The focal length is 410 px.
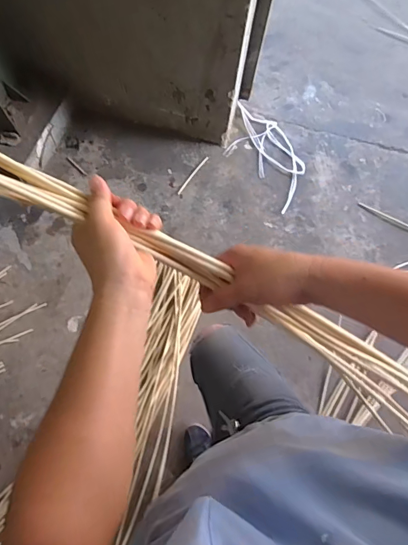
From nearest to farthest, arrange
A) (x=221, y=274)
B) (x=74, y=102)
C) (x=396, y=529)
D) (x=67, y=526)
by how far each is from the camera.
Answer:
(x=396, y=529)
(x=67, y=526)
(x=221, y=274)
(x=74, y=102)

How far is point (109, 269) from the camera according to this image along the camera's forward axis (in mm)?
370

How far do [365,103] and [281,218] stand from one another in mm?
729

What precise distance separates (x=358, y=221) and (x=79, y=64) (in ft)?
4.126

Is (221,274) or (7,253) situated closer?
(221,274)

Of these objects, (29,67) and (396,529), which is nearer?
(396,529)

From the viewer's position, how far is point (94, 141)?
1686 mm

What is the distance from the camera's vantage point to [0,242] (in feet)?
5.029

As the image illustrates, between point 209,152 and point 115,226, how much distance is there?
140.7 cm

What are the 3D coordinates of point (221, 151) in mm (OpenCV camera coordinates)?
(73, -522, 1708)

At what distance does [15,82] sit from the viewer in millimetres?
1480

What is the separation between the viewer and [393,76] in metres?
1.879

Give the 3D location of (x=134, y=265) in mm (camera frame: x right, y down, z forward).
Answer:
(-67, -8, 386)

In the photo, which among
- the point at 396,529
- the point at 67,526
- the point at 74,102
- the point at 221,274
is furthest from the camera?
the point at 74,102

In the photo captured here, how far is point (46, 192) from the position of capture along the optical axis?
39.8 cm

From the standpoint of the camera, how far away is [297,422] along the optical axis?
522 millimetres

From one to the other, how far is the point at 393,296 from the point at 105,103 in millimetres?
1572

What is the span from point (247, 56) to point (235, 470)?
1.482 meters

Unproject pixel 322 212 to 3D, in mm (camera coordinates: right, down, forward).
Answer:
(470, -250, 1660)

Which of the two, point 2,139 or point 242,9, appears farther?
point 2,139

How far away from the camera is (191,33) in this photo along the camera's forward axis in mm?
1258

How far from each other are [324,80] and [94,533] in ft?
6.616

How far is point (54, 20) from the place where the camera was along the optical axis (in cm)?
129.9
